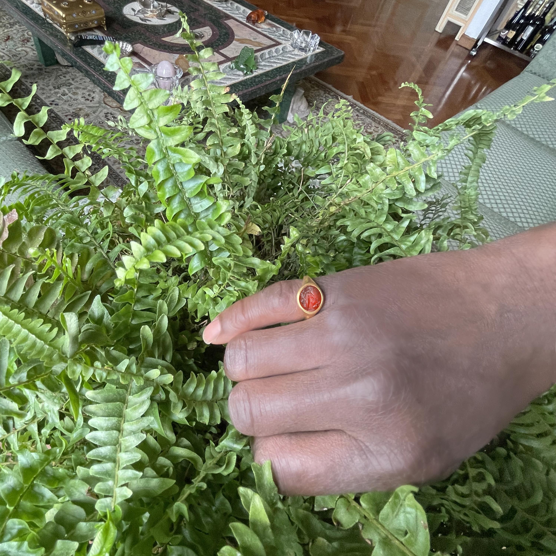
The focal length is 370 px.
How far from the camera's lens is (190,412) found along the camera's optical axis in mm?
361

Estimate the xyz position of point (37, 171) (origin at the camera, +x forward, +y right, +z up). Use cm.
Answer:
(107, -69, 31)

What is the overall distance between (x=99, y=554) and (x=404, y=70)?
12.0ft

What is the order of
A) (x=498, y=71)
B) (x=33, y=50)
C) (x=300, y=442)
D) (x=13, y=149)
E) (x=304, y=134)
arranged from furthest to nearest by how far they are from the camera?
(x=498, y=71) → (x=33, y=50) → (x=13, y=149) → (x=304, y=134) → (x=300, y=442)

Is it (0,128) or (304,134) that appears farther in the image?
(0,128)

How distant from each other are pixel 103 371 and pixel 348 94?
2839mm

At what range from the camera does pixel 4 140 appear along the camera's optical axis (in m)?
1.21

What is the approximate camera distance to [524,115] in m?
1.59

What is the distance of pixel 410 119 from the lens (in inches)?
104

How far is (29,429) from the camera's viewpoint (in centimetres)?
36

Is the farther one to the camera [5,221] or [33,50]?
[33,50]

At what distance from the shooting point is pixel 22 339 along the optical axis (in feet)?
0.97

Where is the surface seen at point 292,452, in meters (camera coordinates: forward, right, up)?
(0.31, 0.01, -0.14)

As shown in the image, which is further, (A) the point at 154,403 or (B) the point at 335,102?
(B) the point at 335,102

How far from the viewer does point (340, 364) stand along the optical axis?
311 millimetres

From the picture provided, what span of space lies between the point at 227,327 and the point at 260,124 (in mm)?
381

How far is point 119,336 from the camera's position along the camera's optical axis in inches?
15.0

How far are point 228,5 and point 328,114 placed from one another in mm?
2299

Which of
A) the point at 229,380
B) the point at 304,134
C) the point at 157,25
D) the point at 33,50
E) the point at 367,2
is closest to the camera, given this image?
the point at 229,380

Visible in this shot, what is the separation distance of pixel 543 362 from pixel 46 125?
2412 millimetres

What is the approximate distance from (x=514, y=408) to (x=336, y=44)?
3.62 meters

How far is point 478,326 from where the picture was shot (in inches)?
14.1

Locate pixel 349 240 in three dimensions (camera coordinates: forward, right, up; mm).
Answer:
(530, 101, 53)
